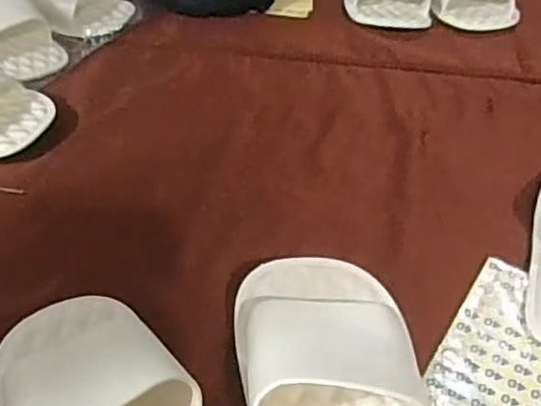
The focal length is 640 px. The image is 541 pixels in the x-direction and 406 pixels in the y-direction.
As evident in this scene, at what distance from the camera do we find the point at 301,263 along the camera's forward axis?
417 mm

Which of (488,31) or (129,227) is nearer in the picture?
(129,227)

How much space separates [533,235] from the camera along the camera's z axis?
504 millimetres

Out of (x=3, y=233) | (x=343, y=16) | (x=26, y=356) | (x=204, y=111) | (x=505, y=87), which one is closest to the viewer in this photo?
(x=26, y=356)

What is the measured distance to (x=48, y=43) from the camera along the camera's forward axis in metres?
0.68

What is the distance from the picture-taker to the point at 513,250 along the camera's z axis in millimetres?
494

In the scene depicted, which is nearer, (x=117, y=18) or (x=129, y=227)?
(x=129, y=227)

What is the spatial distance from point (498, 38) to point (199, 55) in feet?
1.17

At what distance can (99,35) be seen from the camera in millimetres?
718

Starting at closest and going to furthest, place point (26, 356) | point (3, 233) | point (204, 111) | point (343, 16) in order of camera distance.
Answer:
point (26, 356), point (3, 233), point (204, 111), point (343, 16)

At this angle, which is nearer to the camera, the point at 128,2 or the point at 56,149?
the point at 56,149

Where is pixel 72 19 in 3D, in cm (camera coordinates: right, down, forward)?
(-21.6, -19.4, 70.9)

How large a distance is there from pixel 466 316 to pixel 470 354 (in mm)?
32

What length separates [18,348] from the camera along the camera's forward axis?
35.8 cm

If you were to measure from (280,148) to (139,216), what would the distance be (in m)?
0.16

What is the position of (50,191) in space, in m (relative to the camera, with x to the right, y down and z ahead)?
(-0.177, -0.008, 0.499)

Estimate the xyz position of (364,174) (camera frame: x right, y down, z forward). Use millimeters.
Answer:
(78, -21, 565)

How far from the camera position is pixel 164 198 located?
1.686 feet

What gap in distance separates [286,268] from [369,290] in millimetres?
54

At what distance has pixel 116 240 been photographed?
47.0cm

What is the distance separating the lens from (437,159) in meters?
0.59

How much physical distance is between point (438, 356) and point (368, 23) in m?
0.50

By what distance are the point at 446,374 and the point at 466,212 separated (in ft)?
0.57
